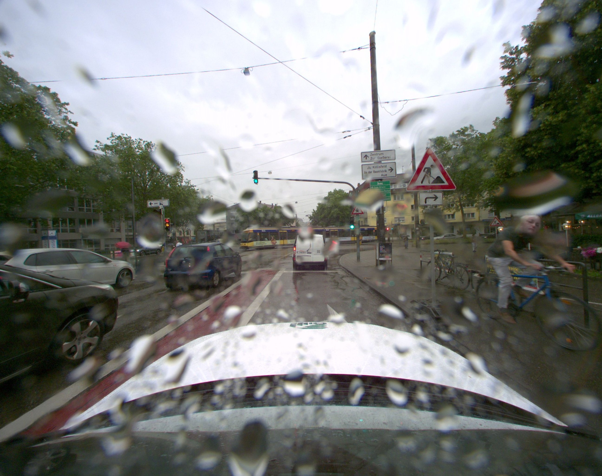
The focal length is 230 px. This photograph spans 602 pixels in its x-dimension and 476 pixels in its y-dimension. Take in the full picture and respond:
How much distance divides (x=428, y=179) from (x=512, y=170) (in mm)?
17320

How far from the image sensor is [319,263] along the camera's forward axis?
1071 centimetres

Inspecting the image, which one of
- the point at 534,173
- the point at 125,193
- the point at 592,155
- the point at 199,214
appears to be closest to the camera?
the point at 592,155

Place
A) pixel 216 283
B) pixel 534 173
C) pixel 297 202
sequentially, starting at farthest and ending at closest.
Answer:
pixel 297 202, pixel 534 173, pixel 216 283

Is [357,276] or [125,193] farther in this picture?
[125,193]

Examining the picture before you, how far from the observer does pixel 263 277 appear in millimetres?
9000

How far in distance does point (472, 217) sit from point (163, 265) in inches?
2414

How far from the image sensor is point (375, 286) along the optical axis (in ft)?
21.8

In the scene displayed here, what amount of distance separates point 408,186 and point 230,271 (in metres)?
6.99

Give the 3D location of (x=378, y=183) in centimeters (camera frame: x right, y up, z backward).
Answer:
(376, 268, -1149)

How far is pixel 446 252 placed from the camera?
7.12 m

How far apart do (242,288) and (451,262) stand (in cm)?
649

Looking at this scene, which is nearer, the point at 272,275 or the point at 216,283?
the point at 216,283

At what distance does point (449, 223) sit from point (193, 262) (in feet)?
192

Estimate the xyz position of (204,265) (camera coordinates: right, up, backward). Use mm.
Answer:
(-3078, -859, -6857)

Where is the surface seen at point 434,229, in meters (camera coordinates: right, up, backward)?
(30.46, 1.61, -53.07)

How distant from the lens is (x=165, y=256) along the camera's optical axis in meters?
7.06

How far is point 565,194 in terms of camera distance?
46.0 feet

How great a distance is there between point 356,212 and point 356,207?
30cm

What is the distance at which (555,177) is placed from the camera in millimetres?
14229

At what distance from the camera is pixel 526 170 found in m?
14.9

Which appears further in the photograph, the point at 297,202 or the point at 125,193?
the point at 297,202

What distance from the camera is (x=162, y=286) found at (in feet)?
22.1
